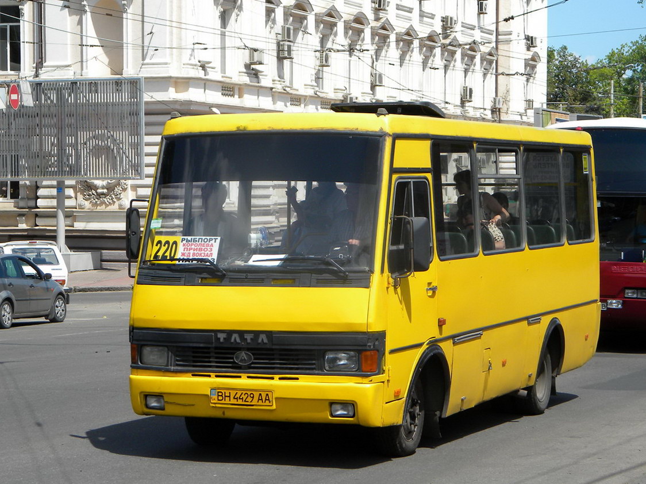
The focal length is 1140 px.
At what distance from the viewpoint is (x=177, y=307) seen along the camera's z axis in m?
7.70

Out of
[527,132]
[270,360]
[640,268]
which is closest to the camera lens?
[270,360]

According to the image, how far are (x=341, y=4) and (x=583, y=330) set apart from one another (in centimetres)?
3418

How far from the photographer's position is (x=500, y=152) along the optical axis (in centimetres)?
984

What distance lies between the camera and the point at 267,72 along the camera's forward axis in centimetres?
3966

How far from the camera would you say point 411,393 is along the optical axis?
796 cm

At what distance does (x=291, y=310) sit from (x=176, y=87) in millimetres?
30267

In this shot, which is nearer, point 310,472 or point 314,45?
point 310,472

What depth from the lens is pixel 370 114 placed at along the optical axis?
804 centimetres

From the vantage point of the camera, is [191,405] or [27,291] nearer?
[191,405]

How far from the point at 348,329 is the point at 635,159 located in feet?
32.1

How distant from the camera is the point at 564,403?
36.7ft

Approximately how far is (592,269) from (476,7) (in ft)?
147

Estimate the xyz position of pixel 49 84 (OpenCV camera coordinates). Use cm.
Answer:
(-862, -496, 3597)

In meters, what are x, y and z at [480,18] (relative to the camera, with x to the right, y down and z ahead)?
(7.68, -10.91, 55.72)

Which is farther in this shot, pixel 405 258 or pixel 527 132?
pixel 527 132

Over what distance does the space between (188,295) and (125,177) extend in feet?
93.4

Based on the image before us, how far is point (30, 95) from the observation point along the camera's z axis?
35.8m

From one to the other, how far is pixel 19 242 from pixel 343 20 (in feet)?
61.2

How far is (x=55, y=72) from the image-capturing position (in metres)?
38.9

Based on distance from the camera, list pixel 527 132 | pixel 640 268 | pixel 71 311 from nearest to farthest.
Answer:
pixel 527 132
pixel 640 268
pixel 71 311

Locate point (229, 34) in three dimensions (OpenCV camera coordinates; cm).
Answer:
(-313, -694, 3819)

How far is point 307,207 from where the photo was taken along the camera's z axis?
25.6ft
